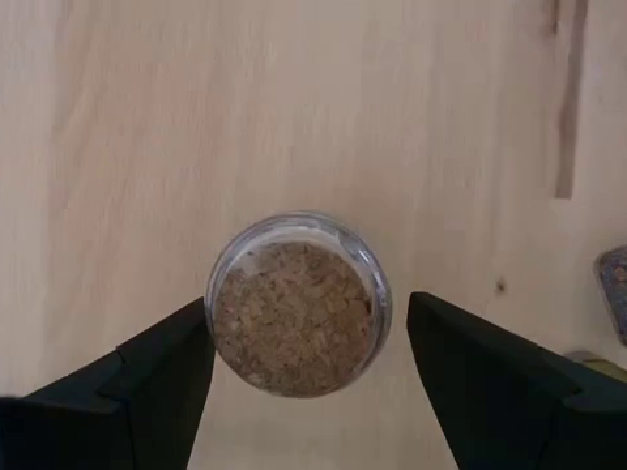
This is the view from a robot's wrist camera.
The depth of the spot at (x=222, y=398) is 14 centimetres.
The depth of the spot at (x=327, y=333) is 8 centimetres.
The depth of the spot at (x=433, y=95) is 13 centimetres.
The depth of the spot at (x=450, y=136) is 13 centimetres.
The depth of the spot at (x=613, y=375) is 24 centimetres.
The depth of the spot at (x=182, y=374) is 8 centimetres.
